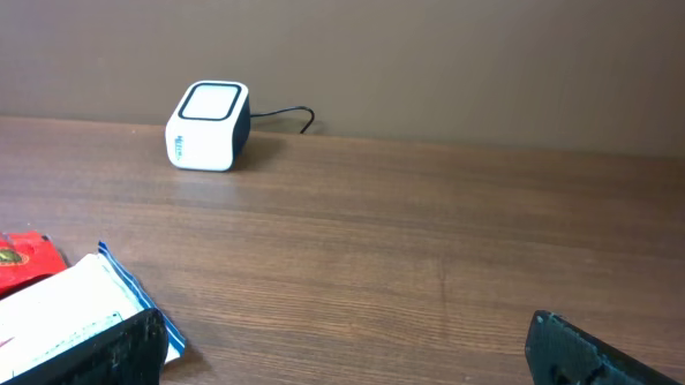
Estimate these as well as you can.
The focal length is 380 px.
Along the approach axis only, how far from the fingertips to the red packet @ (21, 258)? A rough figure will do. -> The red packet @ (21, 258) is 18 centimetres ahead.
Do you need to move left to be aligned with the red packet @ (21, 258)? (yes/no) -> Yes.
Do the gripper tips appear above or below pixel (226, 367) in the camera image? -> In the camera image, the gripper tips are above pixel (226, 367).
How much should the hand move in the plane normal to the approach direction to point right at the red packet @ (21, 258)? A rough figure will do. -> You'd move 27 centimetres to the left and 11 centimetres down.
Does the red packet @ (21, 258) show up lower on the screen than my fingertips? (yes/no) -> No.
